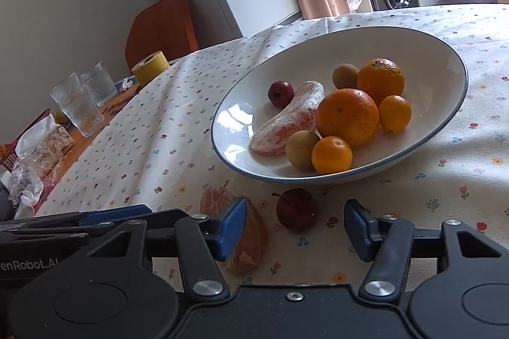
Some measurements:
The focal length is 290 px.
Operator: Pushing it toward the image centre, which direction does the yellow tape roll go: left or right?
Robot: right
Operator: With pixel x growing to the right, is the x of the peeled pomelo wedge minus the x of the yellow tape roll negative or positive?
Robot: positive
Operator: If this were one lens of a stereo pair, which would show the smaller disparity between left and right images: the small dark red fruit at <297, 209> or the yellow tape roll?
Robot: the yellow tape roll
